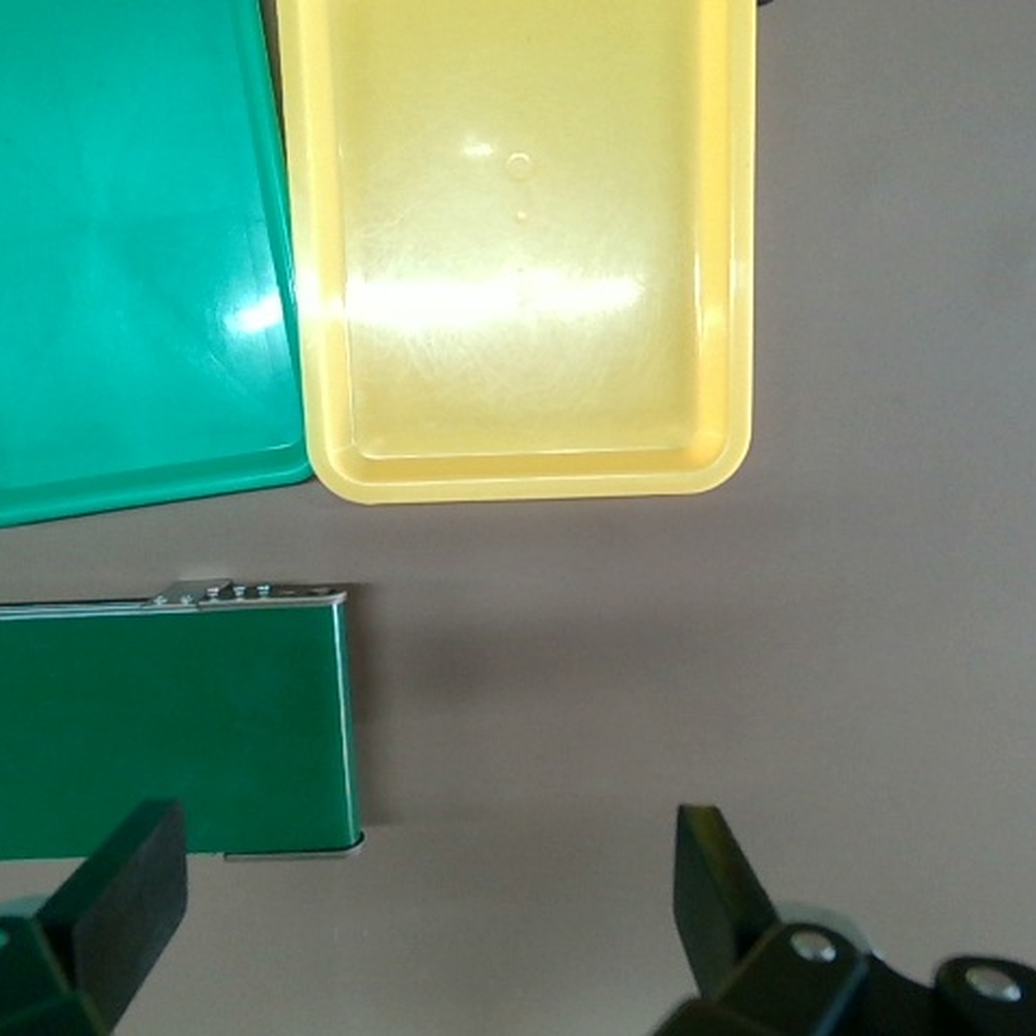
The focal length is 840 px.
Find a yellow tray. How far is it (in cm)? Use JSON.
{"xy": [523, 236], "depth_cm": 50.2}
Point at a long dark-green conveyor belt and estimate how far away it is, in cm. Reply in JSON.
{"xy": [59, 734], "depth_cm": 48.3}
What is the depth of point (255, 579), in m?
0.538
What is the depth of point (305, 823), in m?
0.494
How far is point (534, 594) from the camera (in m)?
0.539
